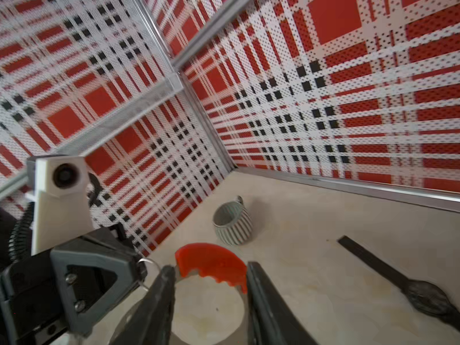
Prompt: Imagine a barrier running down the left edge of the frame. Which would be nearer to it sideways, the long black wristwatch or the grey ribbed ceramic cup?
Options: the long black wristwatch | the grey ribbed ceramic cup
Response: the grey ribbed ceramic cup

Prompt: Which side of the grey ribbed ceramic cup would I tap, right or left as seen in the image, to move it closer to the long black wristwatch?
Options: left | right
Response: left

Prompt: If a ripple spread out evenly in all directions from the camera, which object would it pass second, the grey ribbed ceramic cup or the long black wristwatch?
Options: the long black wristwatch | the grey ribbed ceramic cup
Response: the grey ribbed ceramic cup

Prompt: First claim: the long black wristwatch is not nearer the camera than the grey ribbed ceramic cup. Second claim: the grey ribbed ceramic cup is not nearer the camera than the long black wristwatch. Which is mistaken, the second claim or the first claim?
Options: the first claim | the second claim
Response: the first claim

